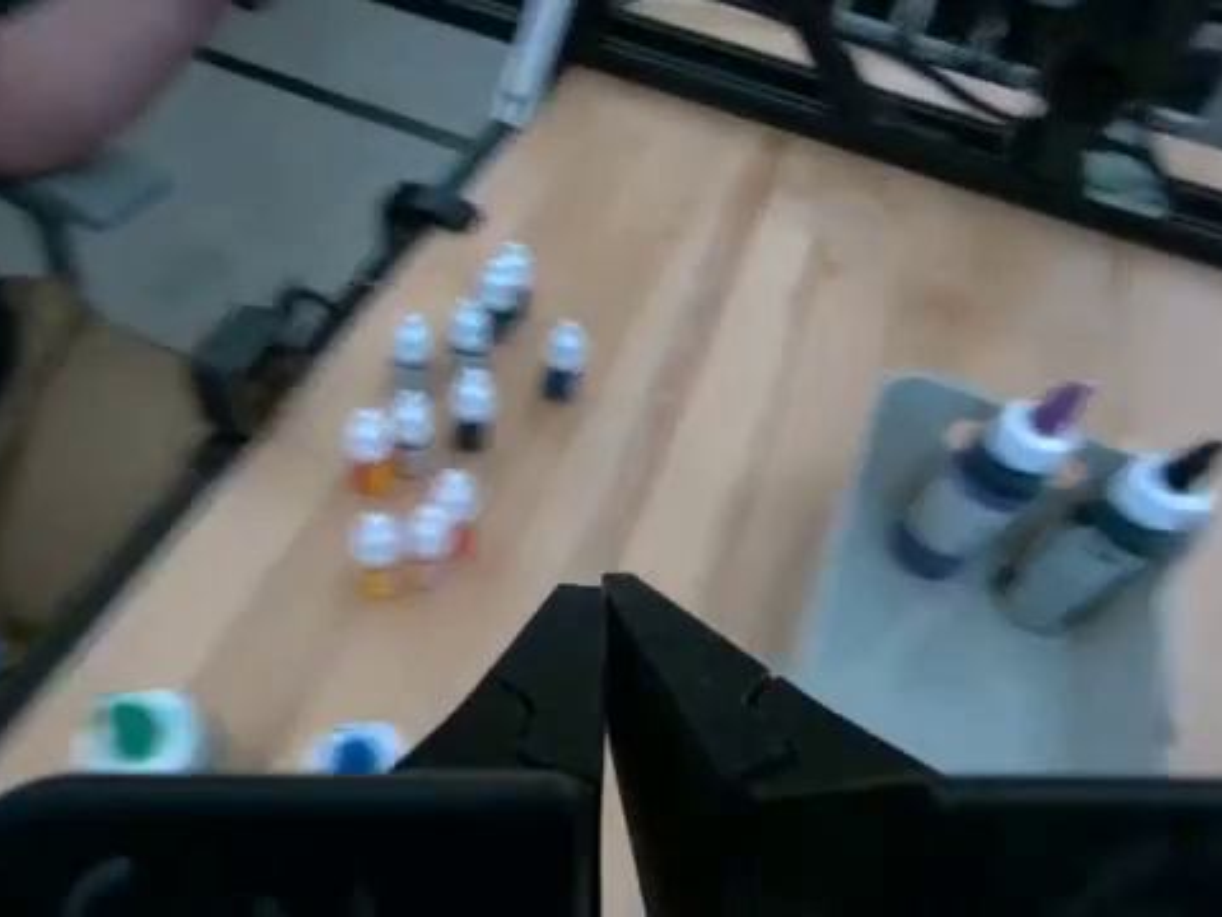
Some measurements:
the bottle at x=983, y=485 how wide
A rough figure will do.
3 cm.
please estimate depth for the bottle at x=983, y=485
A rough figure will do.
34 cm.
